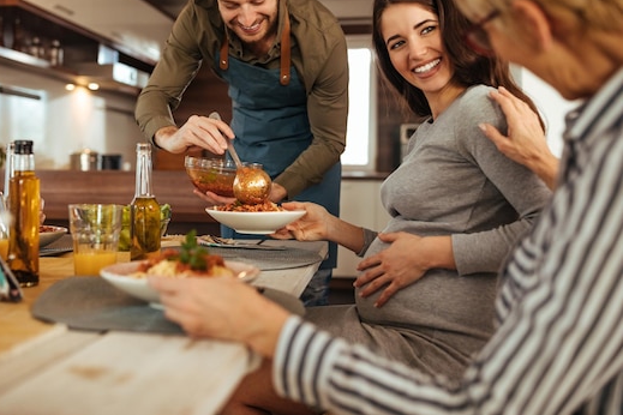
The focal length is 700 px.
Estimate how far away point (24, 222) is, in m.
1.146
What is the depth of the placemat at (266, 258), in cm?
154.4
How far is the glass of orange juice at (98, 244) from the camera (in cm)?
126.0
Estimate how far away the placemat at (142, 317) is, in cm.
98.9
